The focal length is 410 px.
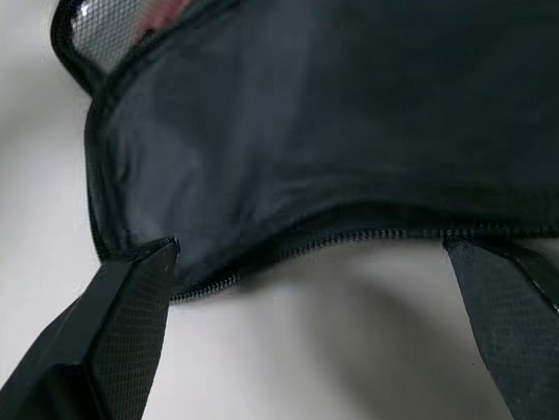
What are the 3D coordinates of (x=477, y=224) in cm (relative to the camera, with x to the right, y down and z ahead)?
(4.7, 0.3, 9.8)

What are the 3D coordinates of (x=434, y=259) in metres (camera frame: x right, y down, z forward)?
(0.040, 0.013, 0.106)

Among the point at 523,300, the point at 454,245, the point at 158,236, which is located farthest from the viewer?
the point at 158,236

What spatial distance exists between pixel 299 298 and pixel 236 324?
21mm

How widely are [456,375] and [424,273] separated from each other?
2.5 cm

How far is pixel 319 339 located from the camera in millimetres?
111

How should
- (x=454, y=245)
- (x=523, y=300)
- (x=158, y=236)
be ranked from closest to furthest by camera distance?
(x=523, y=300) < (x=454, y=245) < (x=158, y=236)

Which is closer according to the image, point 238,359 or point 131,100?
point 238,359

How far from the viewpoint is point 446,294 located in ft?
0.334

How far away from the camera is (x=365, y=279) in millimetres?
112

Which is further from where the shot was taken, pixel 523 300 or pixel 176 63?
pixel 176 63

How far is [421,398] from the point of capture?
0.095m

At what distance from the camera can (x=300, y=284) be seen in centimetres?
11.9

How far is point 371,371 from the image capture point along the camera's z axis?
0.103 meters

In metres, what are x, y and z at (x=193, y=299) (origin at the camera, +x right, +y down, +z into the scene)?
(-0.028, 0.029, 0.133)

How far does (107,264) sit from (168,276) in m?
0.018

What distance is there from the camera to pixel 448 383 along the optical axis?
0.094m

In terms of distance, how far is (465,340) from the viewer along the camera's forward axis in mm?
96

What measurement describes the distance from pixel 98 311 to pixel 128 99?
14.9cm

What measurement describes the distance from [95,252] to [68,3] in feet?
0.584

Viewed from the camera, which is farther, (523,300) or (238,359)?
(238,359)

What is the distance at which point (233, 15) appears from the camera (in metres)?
0.179

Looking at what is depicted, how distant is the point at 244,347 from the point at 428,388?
5.1 centimetres
